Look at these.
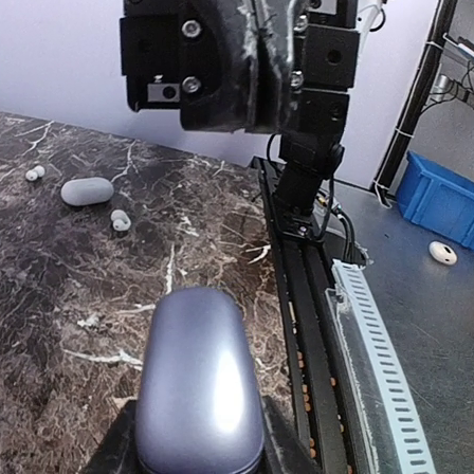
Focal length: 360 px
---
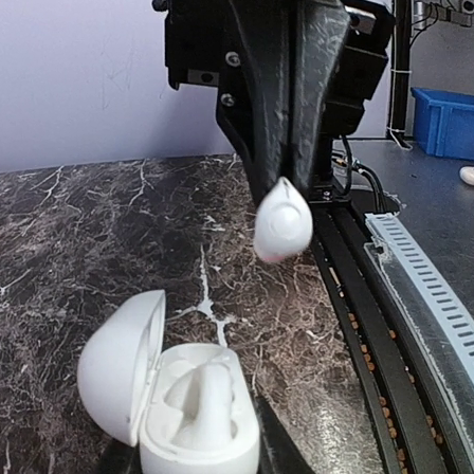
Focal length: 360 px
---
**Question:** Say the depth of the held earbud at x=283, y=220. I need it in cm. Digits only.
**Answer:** 9.2

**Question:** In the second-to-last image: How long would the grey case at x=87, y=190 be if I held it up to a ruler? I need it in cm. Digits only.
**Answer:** 6.7

